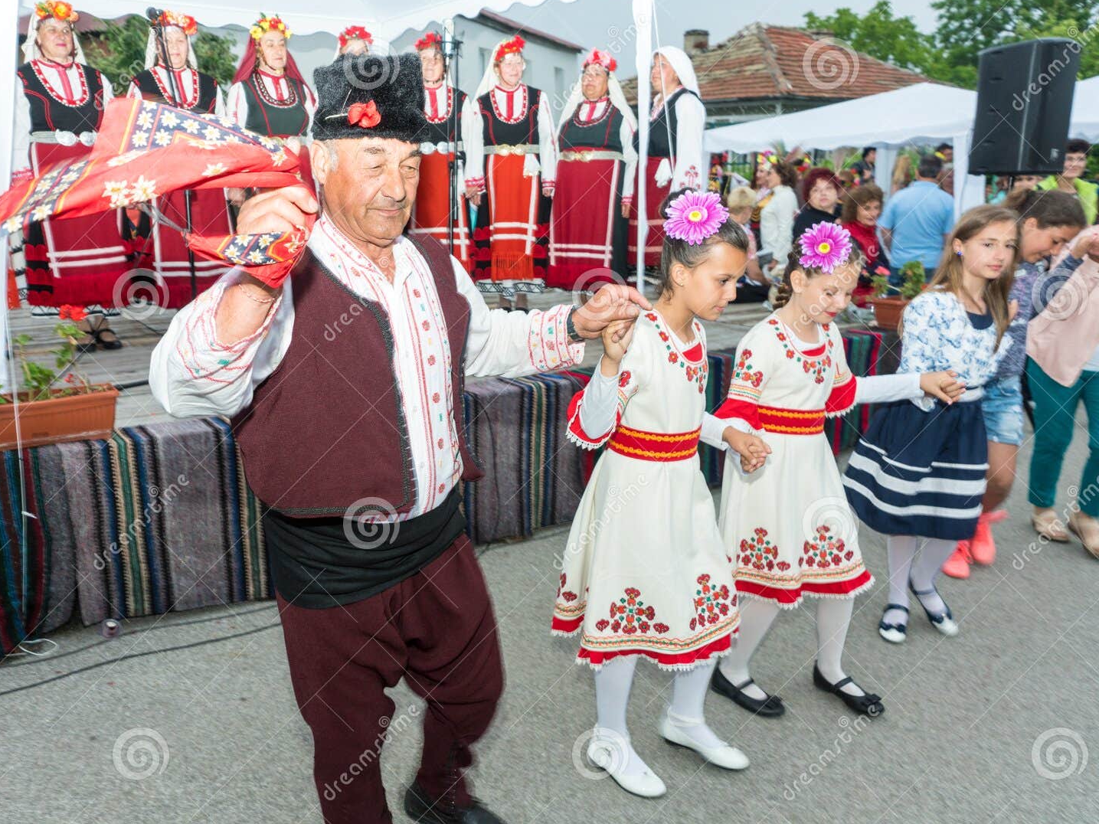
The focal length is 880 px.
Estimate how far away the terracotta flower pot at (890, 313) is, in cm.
557.0
